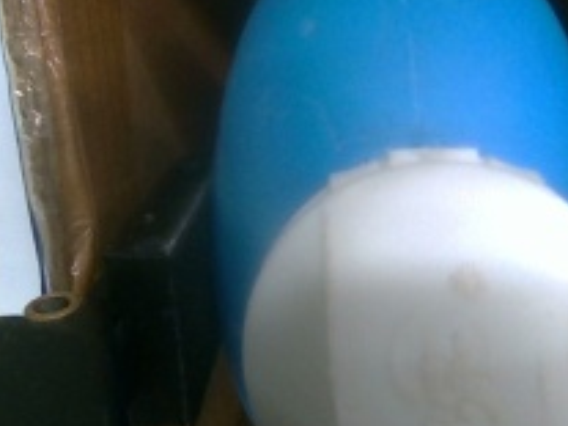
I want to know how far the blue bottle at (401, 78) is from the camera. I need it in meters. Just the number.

0.065

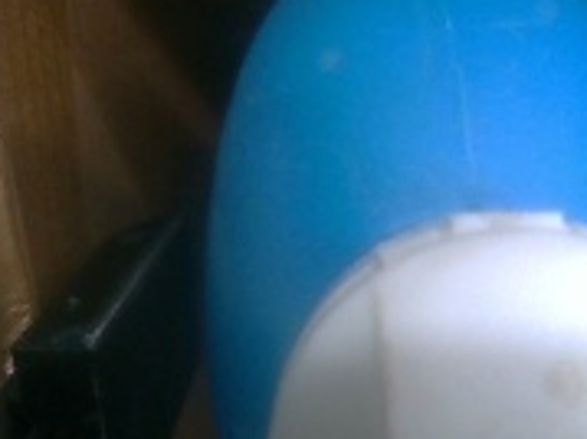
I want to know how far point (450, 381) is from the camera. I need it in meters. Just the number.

0.053

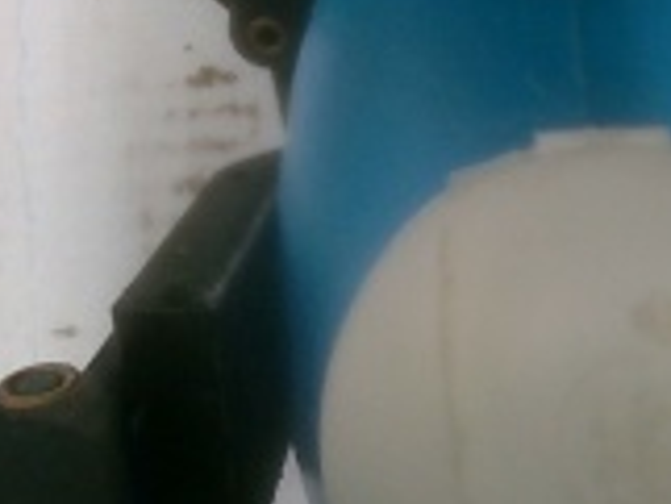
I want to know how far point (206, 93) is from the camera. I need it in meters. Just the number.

0.298

